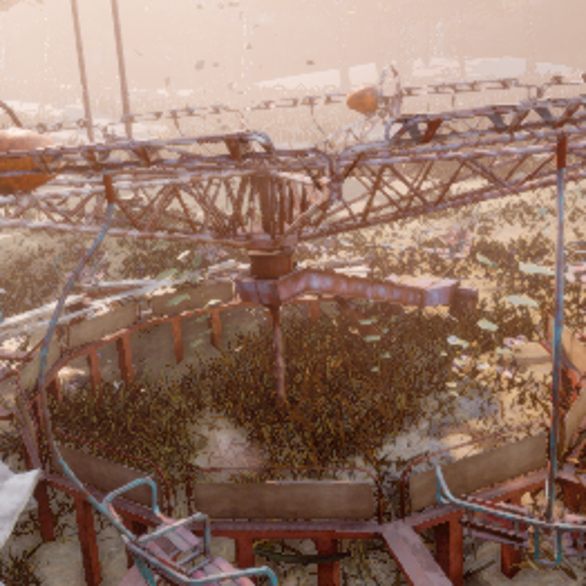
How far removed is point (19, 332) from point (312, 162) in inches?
234

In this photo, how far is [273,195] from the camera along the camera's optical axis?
7401 millimetres

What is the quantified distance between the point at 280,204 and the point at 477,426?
4.17 m

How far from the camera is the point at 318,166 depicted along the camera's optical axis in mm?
7721

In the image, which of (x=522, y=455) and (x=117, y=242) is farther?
(x=117, y=242)

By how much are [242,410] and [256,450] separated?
30.1 inches

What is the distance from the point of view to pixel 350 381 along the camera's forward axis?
1049 centimetres

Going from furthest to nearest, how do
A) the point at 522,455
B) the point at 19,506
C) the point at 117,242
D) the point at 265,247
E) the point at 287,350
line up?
the point at 117,242, the point at 287,350, the point at 265,247, the point at 522,455, the point at 19,506

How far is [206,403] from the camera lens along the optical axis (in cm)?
1015

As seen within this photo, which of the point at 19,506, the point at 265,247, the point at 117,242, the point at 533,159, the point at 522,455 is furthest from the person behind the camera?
the point at 533,159

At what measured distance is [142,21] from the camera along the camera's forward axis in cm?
6574

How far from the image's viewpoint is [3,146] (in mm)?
4632

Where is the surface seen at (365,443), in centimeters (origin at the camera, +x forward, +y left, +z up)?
(885, -80, -179)

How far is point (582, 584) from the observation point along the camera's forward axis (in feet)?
21.2

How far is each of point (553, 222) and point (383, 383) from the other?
10.5 metres

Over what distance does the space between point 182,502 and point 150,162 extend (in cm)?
573

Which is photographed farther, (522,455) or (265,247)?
(265,247)

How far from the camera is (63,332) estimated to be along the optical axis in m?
14.6

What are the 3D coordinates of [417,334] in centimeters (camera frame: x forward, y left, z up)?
(1259, -199, -68)

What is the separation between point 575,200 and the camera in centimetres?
1977

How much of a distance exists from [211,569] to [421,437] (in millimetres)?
4867

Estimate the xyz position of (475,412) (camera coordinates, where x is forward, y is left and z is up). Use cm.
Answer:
(964, -223, -151)

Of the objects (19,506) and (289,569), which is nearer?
(19,506)
